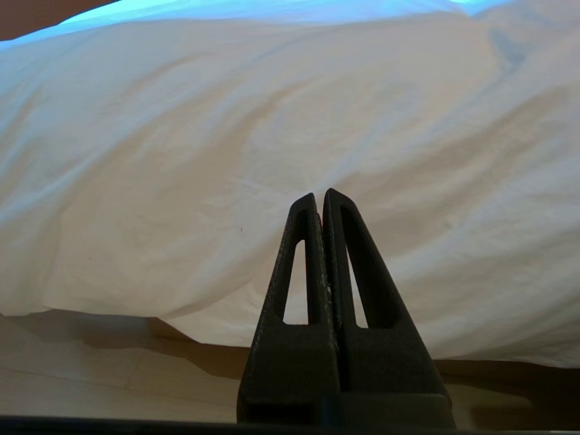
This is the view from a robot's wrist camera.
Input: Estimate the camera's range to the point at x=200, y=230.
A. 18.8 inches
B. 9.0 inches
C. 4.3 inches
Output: A
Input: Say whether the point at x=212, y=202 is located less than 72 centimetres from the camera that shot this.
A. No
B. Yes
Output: B
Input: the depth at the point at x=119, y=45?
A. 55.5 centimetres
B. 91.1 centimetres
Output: A
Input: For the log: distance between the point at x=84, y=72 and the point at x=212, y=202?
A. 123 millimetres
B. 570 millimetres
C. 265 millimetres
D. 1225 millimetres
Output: C
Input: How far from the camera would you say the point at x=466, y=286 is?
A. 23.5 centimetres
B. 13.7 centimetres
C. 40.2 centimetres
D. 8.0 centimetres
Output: C
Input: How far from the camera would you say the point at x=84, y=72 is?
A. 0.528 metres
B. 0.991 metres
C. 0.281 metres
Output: A
